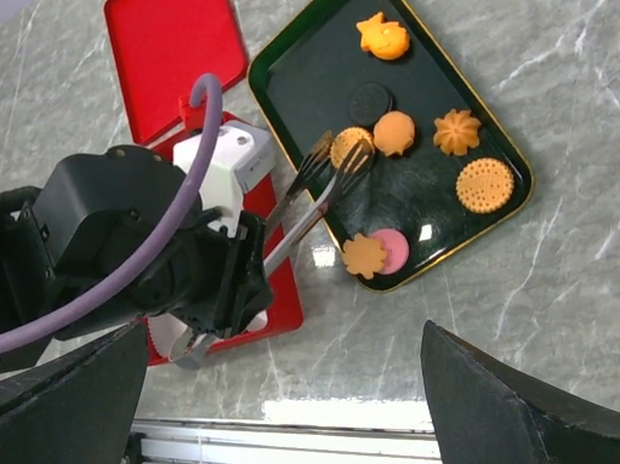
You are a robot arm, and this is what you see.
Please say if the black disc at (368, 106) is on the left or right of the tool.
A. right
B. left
A. right

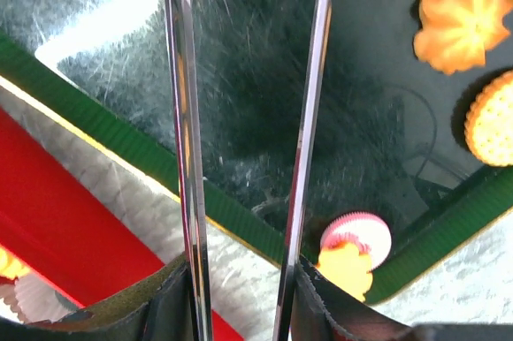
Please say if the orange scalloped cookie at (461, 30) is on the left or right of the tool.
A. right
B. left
A. right

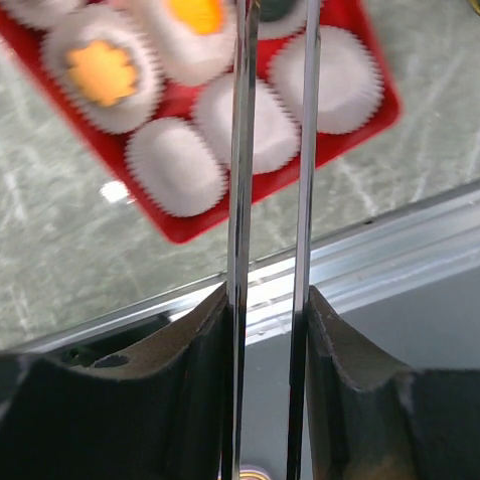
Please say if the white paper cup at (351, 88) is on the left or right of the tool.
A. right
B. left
A. right

